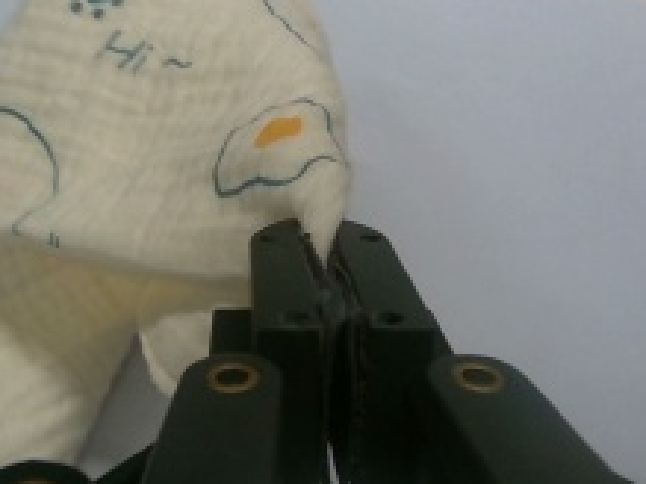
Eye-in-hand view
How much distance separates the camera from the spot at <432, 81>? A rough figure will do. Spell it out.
twenty-nine centimetres
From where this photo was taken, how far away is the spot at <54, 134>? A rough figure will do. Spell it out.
sixteen centimetres
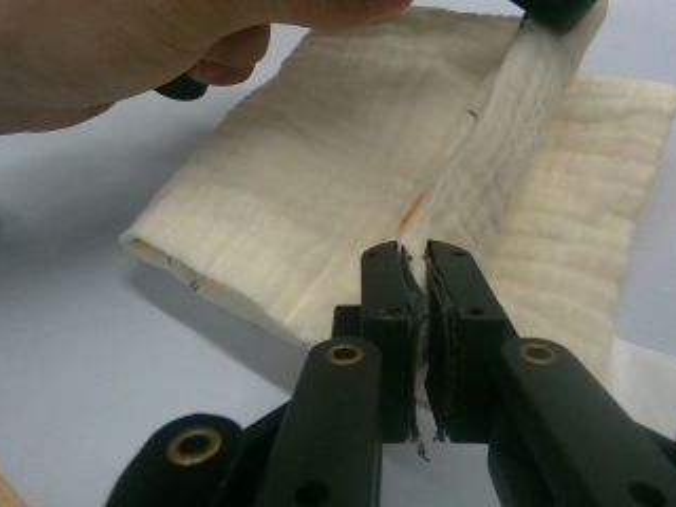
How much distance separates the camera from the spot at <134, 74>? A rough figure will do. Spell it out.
fourteen centimetres
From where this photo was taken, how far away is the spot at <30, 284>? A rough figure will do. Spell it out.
eighteen centimetres
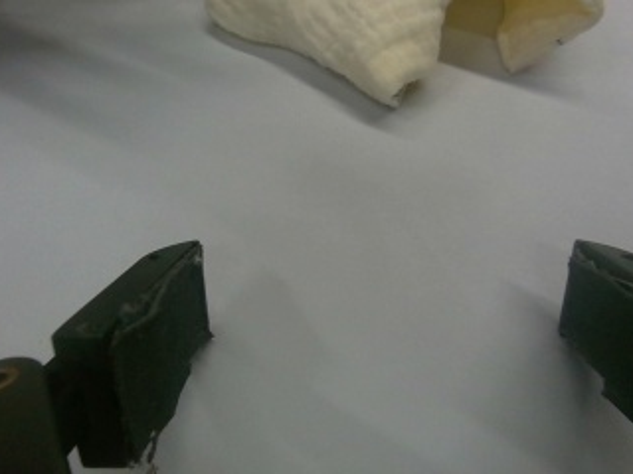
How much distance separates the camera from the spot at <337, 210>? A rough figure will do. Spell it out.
twelve centimetres
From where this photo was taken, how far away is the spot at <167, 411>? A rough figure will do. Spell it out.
seven centimetres
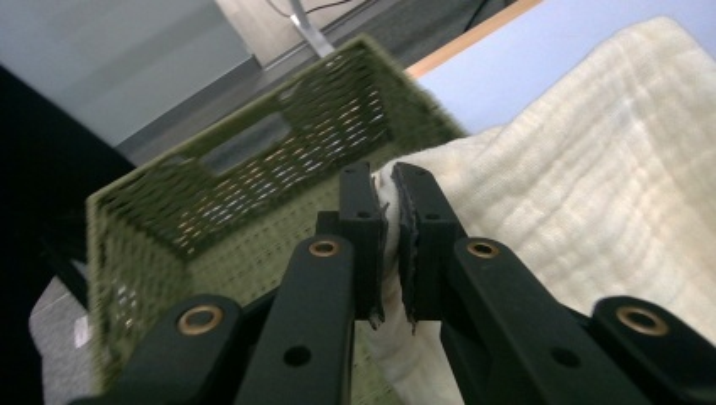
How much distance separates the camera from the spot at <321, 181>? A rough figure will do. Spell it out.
thirty-eight centimetres
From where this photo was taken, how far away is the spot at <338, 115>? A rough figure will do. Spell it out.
thirty-four centimetres
